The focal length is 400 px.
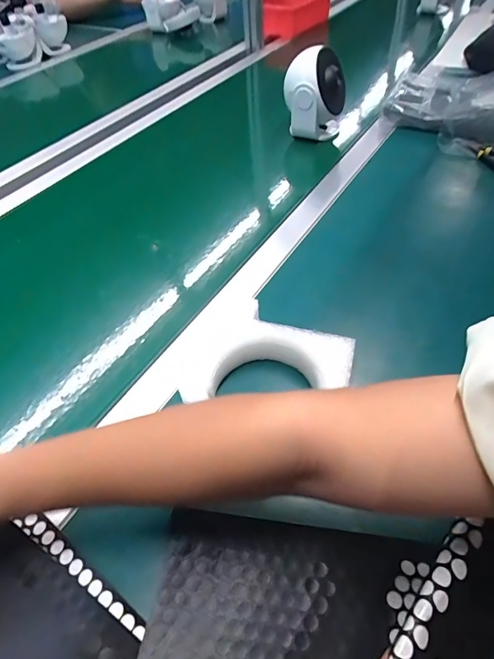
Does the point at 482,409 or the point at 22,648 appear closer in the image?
the point at 482,409

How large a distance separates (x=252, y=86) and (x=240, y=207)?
42.0cm

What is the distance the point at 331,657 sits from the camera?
0.259 m

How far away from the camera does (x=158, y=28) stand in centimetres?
123.7

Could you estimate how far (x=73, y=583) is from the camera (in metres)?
0.290

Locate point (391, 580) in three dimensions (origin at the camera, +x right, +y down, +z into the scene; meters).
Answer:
(0.104, 0.180, 0.285)

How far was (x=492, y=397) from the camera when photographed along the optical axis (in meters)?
0.180

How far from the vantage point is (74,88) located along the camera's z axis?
126.5cm

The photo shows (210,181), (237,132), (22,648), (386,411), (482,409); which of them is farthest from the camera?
(210,181)

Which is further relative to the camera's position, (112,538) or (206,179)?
(206,179)

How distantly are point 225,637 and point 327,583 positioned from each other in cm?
7.8

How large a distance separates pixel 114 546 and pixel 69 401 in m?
0.156

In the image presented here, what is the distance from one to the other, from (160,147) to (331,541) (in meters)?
1.321

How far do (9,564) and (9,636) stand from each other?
45 mm

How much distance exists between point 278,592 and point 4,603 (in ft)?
0.639

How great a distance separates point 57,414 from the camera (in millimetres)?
390

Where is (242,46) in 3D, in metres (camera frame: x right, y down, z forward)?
(-0.013, -0.765, 1.076)

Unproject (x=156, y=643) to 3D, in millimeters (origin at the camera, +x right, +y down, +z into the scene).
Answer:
(-60, 209, 264)

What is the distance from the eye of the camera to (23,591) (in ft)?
0.938

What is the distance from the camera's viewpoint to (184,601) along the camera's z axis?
0.919 ft

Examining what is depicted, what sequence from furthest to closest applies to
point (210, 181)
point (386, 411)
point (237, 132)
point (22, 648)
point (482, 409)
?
point (210, 181) → point (237, 132) → point (22, 648) → point (386, 411) → point (482, 409)

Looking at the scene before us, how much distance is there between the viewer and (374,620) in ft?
0.885

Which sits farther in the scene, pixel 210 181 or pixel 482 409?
pixel 210 181
